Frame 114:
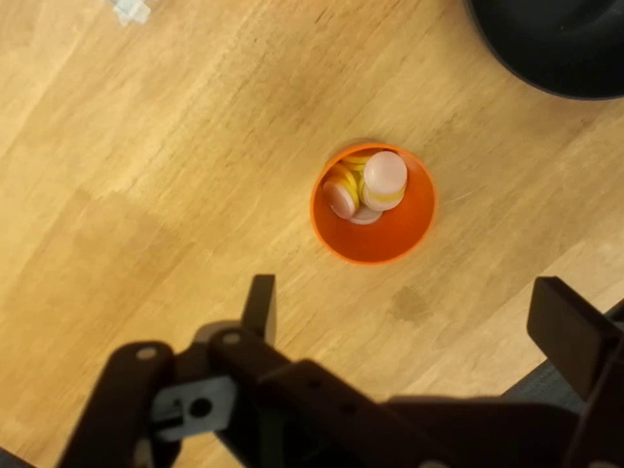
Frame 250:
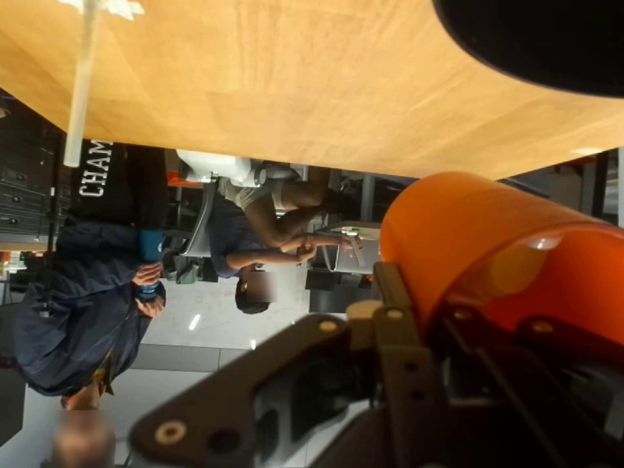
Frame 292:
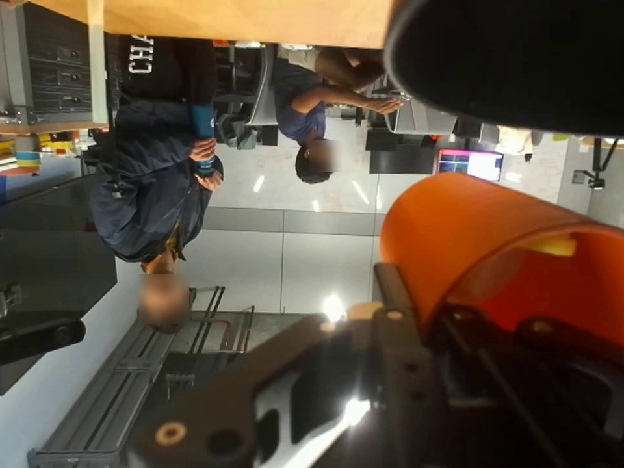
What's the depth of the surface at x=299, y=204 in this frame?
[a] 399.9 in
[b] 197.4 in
[b] 197.4 in
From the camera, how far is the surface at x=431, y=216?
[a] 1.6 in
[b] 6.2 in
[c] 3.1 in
[b] 6.2 in
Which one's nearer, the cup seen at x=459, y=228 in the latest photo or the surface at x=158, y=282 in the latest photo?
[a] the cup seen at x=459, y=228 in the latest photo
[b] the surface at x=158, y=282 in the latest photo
[a] the cup seen at x=459, y=228 in the latest photo
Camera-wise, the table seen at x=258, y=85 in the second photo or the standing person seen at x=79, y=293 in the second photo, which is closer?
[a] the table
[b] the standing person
[a] the table
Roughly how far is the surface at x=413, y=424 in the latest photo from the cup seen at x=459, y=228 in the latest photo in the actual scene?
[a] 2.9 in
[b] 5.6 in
[a] 2.9 in
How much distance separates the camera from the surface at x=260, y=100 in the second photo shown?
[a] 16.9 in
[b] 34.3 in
[a] 16.9 in
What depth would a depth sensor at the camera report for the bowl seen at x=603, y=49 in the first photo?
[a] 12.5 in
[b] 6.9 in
[a] 12.5 in
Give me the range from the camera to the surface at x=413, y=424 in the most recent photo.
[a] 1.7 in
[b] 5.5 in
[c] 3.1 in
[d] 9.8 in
[c] 3.1 in
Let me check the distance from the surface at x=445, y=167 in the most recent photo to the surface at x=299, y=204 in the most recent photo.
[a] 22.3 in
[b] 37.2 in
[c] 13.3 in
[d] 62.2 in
[d] 62.2 in
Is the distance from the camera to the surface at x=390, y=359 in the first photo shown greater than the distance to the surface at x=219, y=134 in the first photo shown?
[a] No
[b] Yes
[b] Yes
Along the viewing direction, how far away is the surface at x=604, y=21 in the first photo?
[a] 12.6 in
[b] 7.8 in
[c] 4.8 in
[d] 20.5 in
[a] 12.6 in
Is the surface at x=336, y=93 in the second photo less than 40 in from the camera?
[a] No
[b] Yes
[b] Yes
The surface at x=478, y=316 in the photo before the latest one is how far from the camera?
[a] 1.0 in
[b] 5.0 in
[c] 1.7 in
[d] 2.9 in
[b] 5.0 in
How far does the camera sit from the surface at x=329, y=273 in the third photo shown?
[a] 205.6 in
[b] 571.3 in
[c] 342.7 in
[a] 205.6 in
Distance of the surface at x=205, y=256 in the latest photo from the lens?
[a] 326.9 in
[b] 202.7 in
[b] 202.7 in
